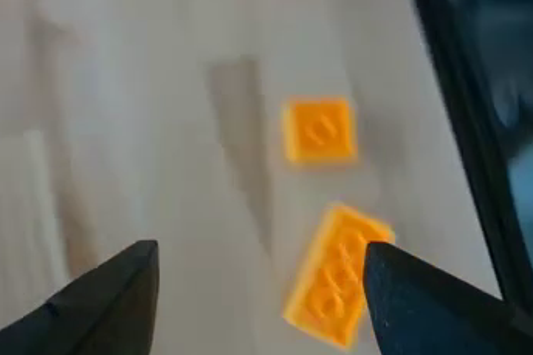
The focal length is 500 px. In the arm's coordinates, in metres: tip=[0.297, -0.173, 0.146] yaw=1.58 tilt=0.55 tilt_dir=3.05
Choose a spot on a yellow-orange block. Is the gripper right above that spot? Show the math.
Yellow-orange block: at (326, 304)
Spot straight below the gripper: (226, 275)
Offset right in the image ≈ 0.048 m
Offset up in the image ≈ -0.015 m
Image right, in the arm's axes = (cos(yaw), sin(yaw)) = (cos(1.58), sin(1.58)) = (-0.009, 1.000)
Image up, in the arm's axes = (-sin(yaw), cos(yaw)) = (-1.000, -0.009)
Move = offset right · image right + offset up · image up = 0.048 · (-0.009, 1.000) + (-0.015) · (-1.000, -0.009) = (0.015, 0.048) m
Target = tip + move = (0.297, -0.173) + (0.015, 0.048) = (0.312, -0.125) m
Length of the move = √(0.015² + 0.048²) = 0.050 m
Lined up (within 0.02 m)? 0.050 ≥ 0.02, so no
